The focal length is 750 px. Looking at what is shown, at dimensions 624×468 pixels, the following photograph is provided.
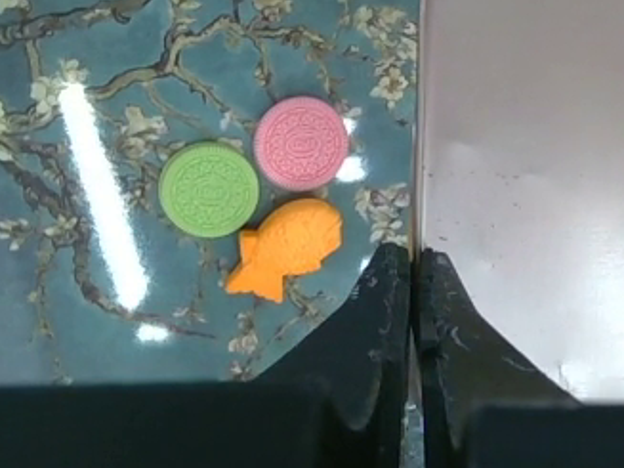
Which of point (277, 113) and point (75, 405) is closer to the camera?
point (75, 405)

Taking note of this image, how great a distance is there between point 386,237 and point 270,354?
0.083 meters

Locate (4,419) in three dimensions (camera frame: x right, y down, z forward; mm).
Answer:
(-13, 8, 36)

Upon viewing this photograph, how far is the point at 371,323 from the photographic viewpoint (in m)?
0.099

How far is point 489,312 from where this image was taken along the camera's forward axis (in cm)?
15.9

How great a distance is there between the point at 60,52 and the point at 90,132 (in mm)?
37

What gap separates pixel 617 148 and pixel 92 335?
28.3cm

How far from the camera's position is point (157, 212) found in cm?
36.1

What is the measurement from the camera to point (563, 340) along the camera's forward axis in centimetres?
16.2

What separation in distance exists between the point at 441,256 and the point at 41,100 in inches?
10.18

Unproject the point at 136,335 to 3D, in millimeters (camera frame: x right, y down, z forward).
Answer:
(-82, 47, 380)

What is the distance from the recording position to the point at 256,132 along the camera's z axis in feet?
1.147

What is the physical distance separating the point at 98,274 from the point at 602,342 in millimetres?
261

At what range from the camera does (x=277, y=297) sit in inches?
14.74

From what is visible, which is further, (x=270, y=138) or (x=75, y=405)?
(x=270, y=138)

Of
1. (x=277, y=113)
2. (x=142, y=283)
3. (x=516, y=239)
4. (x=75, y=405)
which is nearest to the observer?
(x=75, y=405)

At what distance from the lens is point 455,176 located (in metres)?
0.156

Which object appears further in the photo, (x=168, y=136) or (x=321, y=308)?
(x=321, y=308)

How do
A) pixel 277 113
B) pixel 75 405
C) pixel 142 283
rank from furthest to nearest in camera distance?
1. pixel 142 283
2. pixel 277 113
3. pixel 75 405

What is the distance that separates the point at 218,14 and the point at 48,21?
0.070 m

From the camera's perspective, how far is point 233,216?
1.174 feet

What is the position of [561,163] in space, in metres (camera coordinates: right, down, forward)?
(0.056, -0.016, 0.160)

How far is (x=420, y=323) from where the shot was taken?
0.101 meters
